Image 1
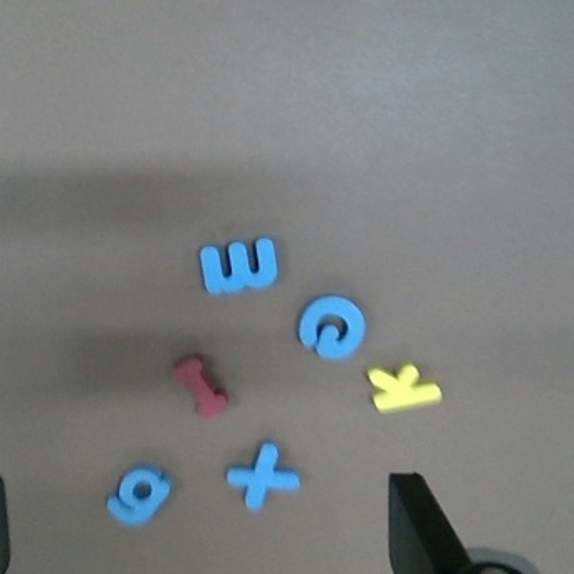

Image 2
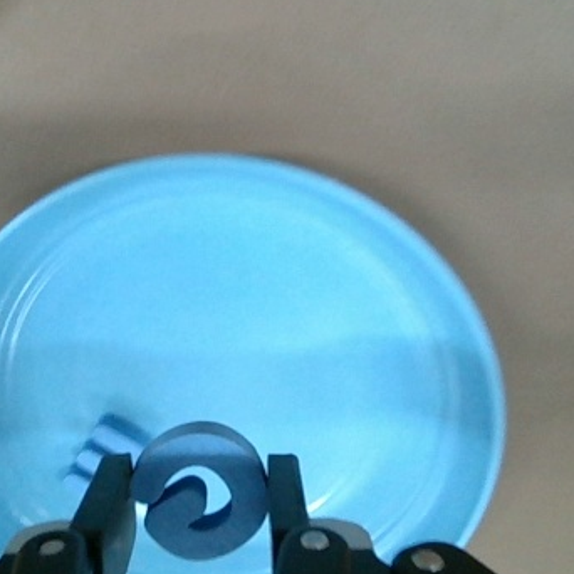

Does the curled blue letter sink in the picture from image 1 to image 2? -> yes
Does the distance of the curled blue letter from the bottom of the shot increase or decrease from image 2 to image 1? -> increase
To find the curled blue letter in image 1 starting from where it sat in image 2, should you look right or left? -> right
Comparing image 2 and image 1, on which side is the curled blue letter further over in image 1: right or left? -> right
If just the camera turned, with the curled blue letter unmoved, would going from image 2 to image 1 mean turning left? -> yes
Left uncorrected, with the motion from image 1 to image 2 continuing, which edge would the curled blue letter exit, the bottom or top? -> bottom
